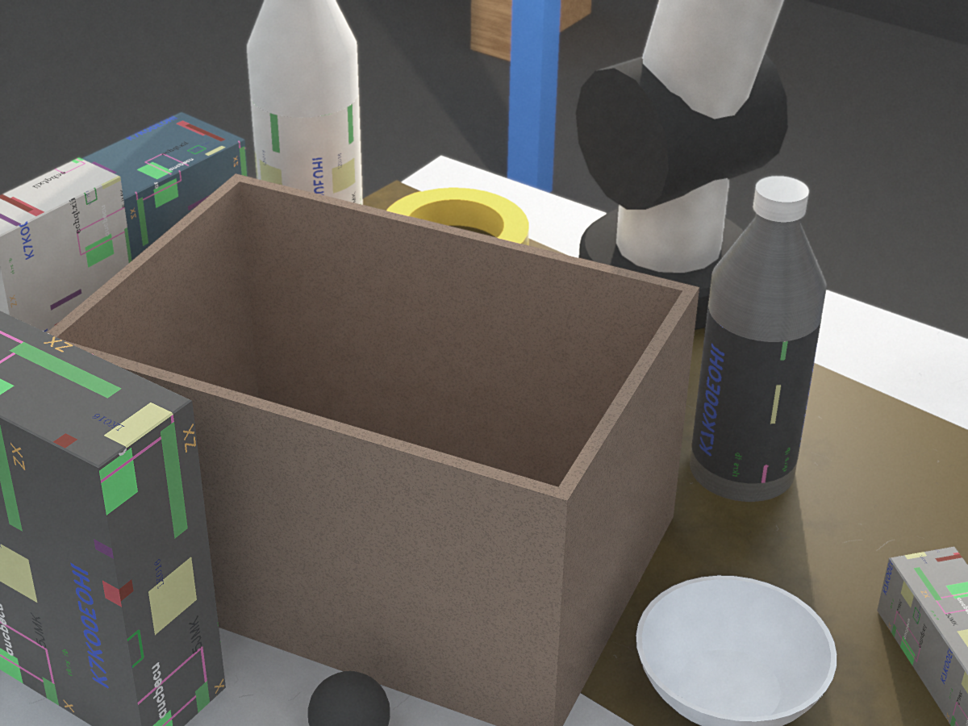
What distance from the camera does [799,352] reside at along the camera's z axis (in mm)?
930

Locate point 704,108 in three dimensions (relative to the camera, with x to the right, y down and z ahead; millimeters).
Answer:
(148, -171, 1057)

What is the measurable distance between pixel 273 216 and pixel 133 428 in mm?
277

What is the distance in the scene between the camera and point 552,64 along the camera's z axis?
2611mm

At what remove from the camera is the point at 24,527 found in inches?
30.34

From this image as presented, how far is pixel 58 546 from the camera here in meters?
0.760

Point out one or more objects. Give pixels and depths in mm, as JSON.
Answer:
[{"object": "bowl", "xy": [735, 652], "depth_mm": 882}]

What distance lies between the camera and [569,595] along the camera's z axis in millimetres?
782

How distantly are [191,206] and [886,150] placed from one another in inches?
84.61

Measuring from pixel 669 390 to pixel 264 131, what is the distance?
384mm

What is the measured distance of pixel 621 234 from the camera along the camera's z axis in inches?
45.54

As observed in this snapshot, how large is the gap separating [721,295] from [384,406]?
0.236 metres

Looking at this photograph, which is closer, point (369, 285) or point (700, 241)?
point (369, 285)

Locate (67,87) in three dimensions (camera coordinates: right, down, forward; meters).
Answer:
(-0.813, -0.538, 3.077)

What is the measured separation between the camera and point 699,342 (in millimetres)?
1133

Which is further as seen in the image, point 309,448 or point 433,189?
point 433,189

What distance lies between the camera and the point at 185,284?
93.9 cm

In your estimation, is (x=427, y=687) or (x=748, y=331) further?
(x=748, y=331)
